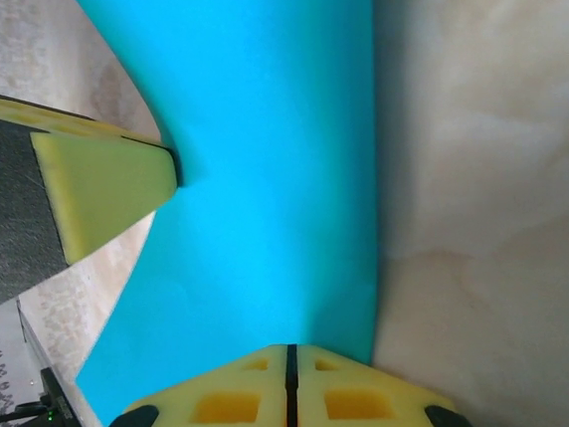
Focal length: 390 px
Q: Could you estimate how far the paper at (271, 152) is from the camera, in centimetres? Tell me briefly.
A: The paper at (271, 152) sits 8.4 centimetres from the camera.
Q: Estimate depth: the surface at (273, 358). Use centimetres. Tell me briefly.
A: In this image, the depth of the surface at (273, 358) is roughly 8.1 centimetres.
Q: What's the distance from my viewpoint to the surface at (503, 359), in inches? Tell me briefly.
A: The camera sees the surface at (503, 359) at a depth of 2.3 inches.
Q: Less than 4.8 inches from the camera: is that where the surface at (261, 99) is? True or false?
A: true
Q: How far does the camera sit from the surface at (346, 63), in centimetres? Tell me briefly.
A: Measured from the camera, the surface at (346, 63) is 6.5 centimetres away.
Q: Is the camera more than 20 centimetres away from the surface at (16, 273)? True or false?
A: false
